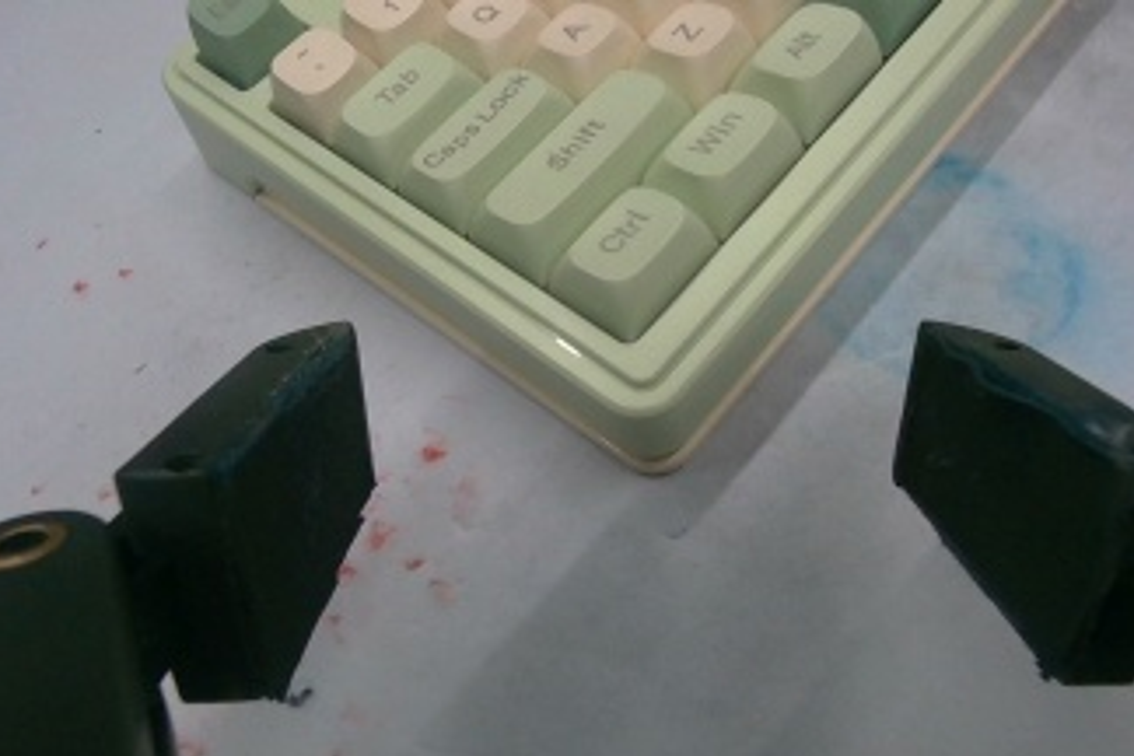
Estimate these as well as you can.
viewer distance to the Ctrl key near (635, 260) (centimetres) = 11.4
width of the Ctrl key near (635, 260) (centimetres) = 2.2
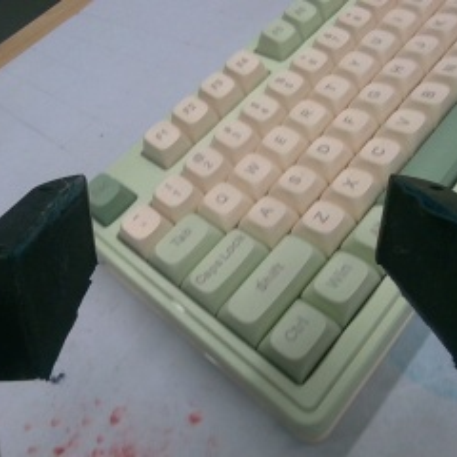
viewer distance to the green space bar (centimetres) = 15.7
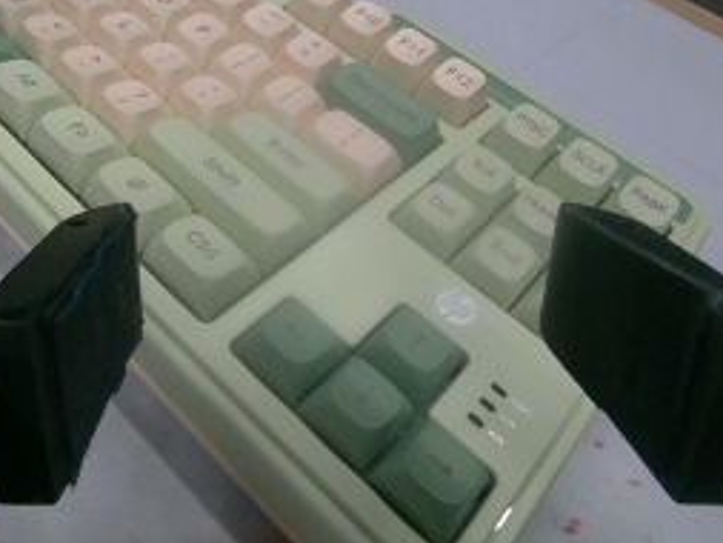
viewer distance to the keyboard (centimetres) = 18.5
